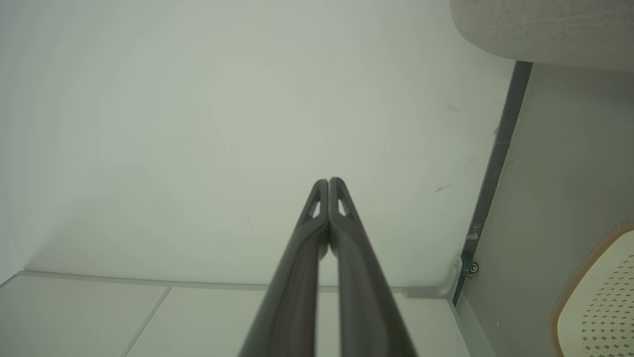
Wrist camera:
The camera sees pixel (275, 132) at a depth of 73 cm.
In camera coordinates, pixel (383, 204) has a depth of 85 cm.
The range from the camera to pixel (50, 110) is 70 cm.
